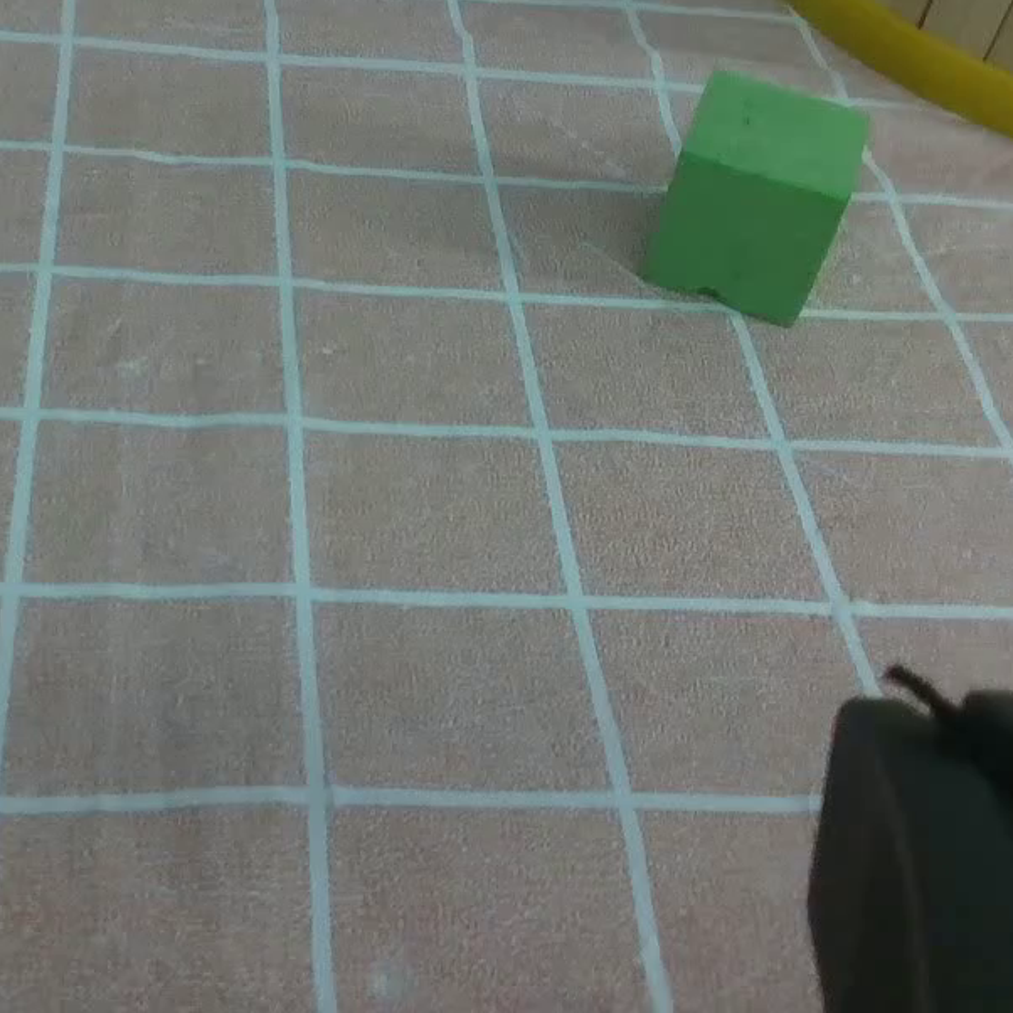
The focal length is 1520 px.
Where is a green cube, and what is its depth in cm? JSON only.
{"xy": [756, 197], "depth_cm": 30.1}
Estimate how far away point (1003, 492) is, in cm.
29.0
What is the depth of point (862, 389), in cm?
30.6
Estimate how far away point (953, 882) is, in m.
0.091
